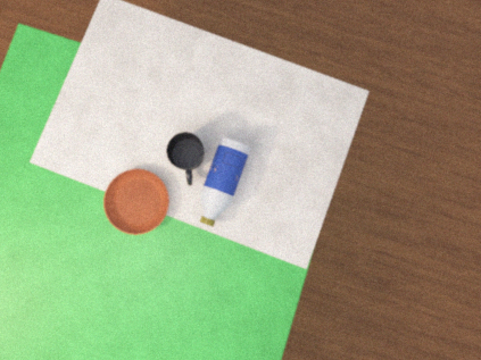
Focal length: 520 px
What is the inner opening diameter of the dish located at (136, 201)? Around 12.5 cm.
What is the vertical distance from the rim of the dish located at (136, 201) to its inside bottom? Around 2.0 cm.
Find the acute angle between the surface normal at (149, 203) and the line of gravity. Around 0 deg.
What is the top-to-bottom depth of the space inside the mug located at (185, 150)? Around 7.3 cm.
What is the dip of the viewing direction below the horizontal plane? Around 87 deg.
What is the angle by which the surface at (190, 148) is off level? Around 0 deg.
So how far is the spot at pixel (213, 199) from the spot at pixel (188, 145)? Around 13.5 cm.
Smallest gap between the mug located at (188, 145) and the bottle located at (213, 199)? Around 1.8 cm.
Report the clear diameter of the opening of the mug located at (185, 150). Around 7.1 cm.
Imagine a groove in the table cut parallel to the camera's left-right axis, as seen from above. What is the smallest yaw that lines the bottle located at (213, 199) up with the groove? Around 70 deg.
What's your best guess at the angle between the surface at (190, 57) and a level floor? Around 0 deg.
